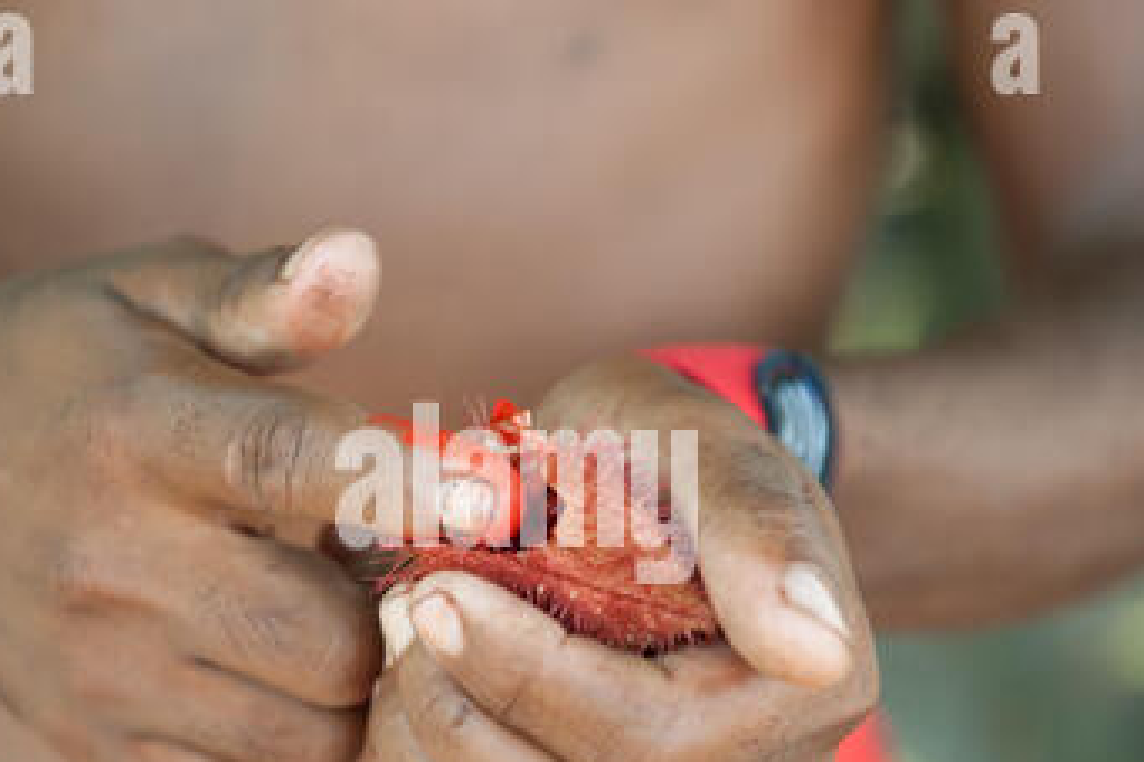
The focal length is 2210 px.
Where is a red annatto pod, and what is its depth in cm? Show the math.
Position in the image: (578, 542)
Endpoints: (377, 421), (716, 622)
Apparent size = √((716 − 377)² + (622 − 421)²) = 394 px
Real size ≈ 7.8 cm
Depth = focal length × real size ÷ apparent size = 2210 × 7.8 ÷ 394 = 43.8 cm
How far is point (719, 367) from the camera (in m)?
0.506
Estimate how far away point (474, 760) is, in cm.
43.4
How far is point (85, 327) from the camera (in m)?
0.472
